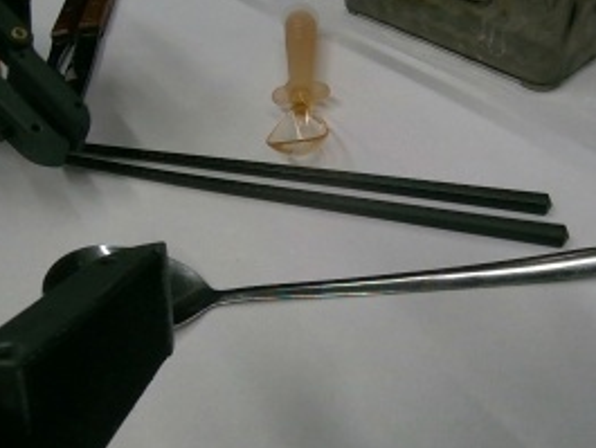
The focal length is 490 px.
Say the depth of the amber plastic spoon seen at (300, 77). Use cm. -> 24.9 cm
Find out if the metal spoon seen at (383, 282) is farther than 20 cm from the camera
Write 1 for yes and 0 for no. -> 0
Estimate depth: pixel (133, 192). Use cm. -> 22.3 cm
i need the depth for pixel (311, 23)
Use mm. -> 281 mm
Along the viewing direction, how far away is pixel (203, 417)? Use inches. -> 5.7 in
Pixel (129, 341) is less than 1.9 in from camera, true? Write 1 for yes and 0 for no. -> 0
